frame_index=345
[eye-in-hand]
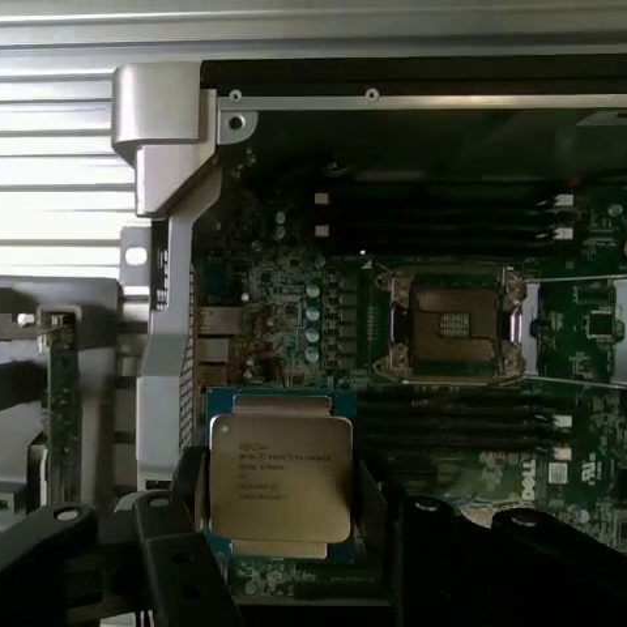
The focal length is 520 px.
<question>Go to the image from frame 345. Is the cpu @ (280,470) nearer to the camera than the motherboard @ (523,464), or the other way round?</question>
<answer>The cpu</answer>
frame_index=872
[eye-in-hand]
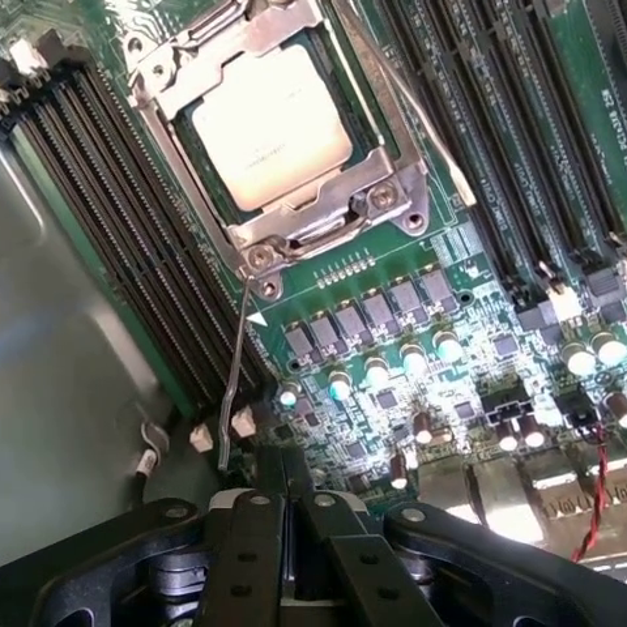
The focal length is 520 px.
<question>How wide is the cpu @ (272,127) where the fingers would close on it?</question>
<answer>About 4.2 centimetres</answer>
